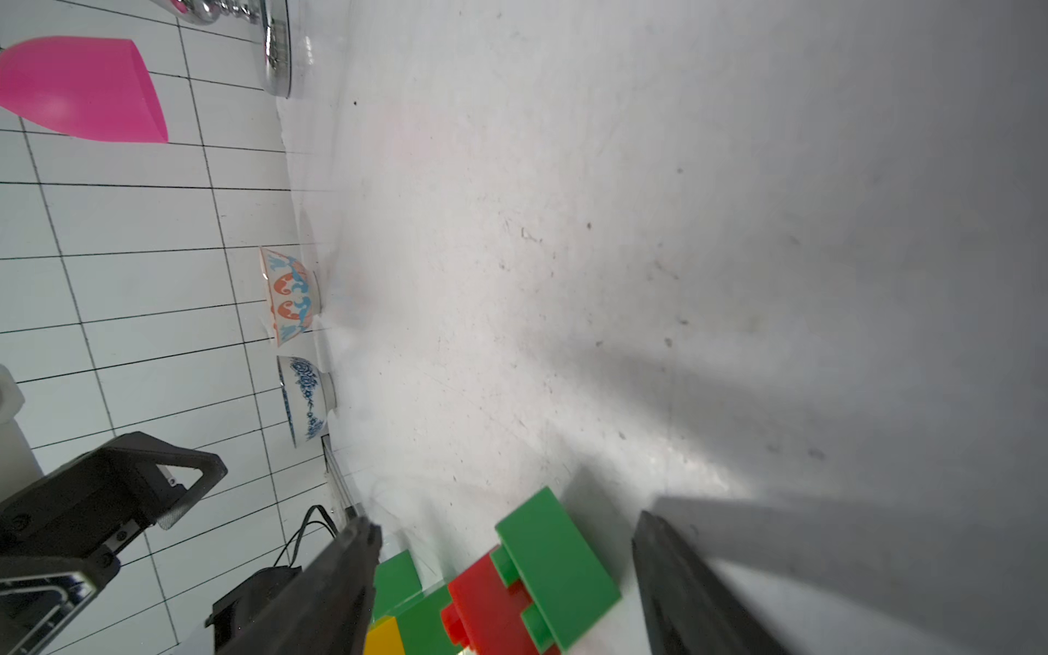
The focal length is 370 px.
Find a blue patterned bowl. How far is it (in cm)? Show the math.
Pixel: (307, 385)
Edge pixels: (302, 358), (317, 436)
Apparent size = √((317 − 302)² + (436 − 358)²) = 79 px
Real size ≈ 9.8 cm
Distance = focal length × real size ÷ apparent size = 370 × 9.8 ÷ 79 = 45.9 cm
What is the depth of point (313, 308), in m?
0.470
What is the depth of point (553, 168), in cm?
9.5
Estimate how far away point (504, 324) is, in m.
0.126
